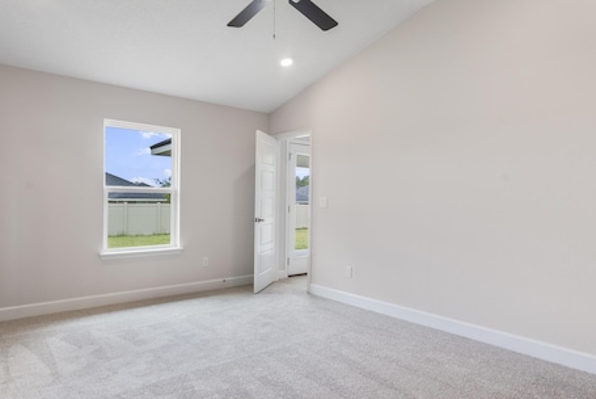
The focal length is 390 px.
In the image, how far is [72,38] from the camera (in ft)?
11.2

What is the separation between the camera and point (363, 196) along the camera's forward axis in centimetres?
436

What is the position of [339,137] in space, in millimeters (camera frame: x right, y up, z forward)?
(496, 744, 4650)

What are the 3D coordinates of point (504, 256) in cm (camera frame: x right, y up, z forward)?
(172, -48, 327)

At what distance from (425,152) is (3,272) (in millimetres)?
4269

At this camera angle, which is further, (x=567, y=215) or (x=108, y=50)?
(x=108, y=50)

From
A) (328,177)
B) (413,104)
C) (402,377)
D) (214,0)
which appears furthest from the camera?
(328,177)

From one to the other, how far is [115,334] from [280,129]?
11.1ft

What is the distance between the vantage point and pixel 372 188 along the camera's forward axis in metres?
4.27

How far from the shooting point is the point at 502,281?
10.8 feet

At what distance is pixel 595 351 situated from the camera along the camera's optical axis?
2.80 metres

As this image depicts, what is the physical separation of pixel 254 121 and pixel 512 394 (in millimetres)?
4386

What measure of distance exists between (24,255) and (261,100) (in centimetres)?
329

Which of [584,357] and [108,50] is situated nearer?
[584,357]

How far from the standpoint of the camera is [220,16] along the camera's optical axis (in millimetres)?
3407

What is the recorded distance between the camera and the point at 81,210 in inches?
161

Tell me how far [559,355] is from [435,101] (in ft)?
7.68

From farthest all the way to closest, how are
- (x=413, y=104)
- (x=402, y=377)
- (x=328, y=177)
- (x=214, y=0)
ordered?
(x=328, y=177)
(x=413, y=104)
(x=214, y=0)
(x=402, y=377)

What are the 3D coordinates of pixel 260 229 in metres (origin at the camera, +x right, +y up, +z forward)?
(-0.51, -0.39, 5.05)

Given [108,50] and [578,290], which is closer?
[578,290]

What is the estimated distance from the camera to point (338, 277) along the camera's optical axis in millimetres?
4621

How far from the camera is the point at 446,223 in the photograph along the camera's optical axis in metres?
3.65

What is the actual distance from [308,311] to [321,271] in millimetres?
755
